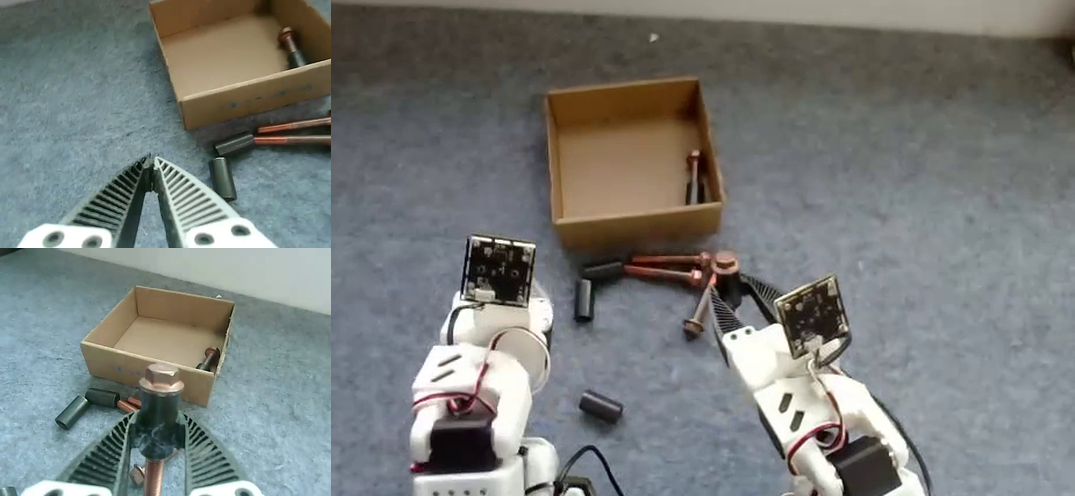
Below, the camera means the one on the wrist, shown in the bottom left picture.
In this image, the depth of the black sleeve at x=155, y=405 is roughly 4.1 inches.
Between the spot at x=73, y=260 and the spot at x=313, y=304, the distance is 21.1 inches.
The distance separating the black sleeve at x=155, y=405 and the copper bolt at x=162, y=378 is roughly 0.5 inches.
